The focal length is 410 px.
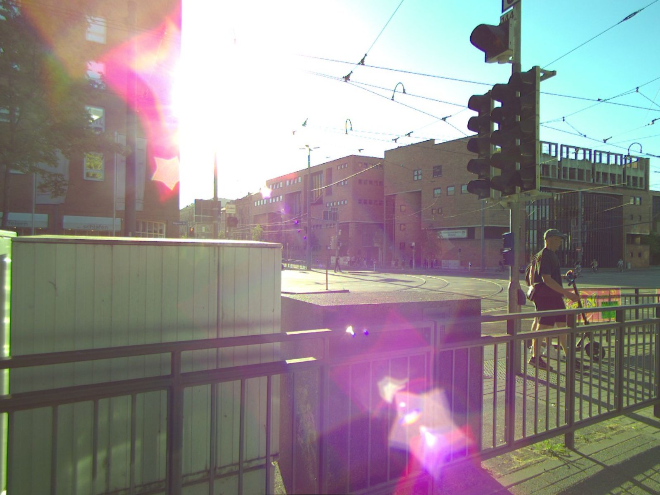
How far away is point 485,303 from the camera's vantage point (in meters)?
13.2

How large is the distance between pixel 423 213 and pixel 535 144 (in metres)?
68.1

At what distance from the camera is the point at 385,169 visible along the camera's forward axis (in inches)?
3059

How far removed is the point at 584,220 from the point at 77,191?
71400mm

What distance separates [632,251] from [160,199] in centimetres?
8478

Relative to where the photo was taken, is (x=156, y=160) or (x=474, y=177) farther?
(x=156, y=160)

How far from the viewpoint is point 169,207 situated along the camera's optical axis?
26970 mm

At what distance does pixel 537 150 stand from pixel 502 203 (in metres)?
0.86

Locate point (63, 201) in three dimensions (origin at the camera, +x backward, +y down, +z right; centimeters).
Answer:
(-2385, -268, -1608)

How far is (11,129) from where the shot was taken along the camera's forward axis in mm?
12340

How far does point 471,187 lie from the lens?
17.9 feet

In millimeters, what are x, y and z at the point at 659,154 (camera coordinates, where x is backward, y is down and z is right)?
(-16322, -3443, 12772)

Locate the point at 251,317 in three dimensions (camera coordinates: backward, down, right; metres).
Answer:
(-9.82, 1.64, -1.93)

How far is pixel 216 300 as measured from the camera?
1315cm

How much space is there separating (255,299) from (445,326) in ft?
22.1

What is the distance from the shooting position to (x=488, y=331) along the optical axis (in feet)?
28.5

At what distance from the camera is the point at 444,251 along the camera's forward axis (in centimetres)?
6804

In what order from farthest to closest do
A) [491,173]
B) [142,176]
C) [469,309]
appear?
[142,176]
[469,309]
[491,173]

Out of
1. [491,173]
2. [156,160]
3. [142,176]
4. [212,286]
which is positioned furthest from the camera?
[156,160]

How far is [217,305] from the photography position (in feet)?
39.7

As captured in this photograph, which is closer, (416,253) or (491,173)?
(491,173)

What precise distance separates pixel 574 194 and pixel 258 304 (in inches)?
2391

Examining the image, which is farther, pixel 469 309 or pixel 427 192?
pixel 427 192
